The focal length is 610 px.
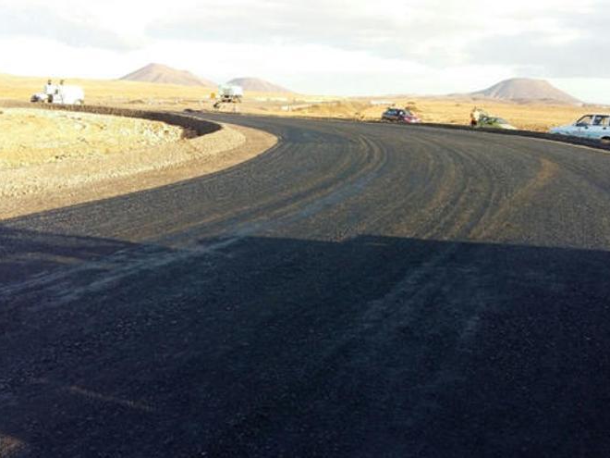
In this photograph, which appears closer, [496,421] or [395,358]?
[496,421]

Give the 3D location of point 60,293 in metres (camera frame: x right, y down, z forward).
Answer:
(-2.53, 0.67, 6.31)

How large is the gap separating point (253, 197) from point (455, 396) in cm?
832

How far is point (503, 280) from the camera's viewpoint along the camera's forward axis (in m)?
7.02

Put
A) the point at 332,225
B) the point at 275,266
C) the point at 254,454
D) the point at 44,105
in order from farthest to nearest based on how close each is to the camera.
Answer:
the point at 44,105
the point at 332,225
the point at 275,266
the point at 254,454

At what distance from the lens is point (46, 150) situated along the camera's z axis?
23609 millimetres

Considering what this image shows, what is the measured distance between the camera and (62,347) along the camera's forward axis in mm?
5027

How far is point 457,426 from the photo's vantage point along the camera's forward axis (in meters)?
3.92

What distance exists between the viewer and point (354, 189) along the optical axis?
43.5 ft

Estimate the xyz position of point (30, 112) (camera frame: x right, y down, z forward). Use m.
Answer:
(-19.75, -8.39, 44.03)

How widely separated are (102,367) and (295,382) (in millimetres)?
1503

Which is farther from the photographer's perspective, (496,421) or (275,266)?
(275,266)

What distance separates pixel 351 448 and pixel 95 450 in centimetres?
153

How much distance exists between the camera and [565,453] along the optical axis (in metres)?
3.66

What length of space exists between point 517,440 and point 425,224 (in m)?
6.28

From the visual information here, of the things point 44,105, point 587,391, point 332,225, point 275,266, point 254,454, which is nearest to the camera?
point 254,454

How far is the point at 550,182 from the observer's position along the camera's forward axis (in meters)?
14.6

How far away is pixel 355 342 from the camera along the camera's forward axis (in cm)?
519

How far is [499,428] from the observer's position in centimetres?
390

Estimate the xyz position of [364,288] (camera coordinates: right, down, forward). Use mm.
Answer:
(656, 651, 6659)

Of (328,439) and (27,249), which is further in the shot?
(27,249)

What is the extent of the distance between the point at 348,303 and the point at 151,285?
218 cm

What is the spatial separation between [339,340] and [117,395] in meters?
1.88
